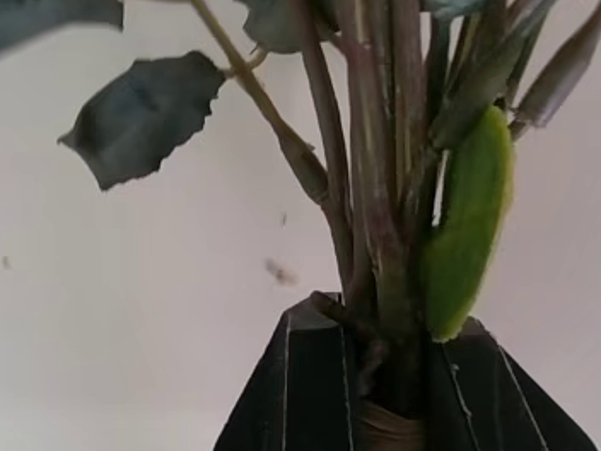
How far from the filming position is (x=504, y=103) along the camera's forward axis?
0.255 feet

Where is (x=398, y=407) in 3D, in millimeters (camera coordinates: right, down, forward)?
(12, 23, 83)

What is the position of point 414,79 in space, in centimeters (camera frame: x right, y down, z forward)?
(1.2, -1.6, 7.4)

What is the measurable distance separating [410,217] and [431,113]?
0.012 m

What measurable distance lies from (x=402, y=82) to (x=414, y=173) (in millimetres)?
10

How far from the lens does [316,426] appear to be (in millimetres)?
69

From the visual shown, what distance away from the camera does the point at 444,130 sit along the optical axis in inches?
3.02

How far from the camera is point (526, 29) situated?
0.074 meters

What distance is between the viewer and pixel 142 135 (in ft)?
0.295

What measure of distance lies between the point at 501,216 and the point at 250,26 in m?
0.047

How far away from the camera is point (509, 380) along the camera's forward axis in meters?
0.075

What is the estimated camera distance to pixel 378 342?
0.270 feet

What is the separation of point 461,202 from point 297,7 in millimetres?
30

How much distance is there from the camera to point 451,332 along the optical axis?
7.9 centimetres

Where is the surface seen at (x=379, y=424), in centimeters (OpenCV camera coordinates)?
(1.0, 2.4, 8.0)

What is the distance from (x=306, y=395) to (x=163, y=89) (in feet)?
0.152

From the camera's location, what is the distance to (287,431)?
0.069 metres
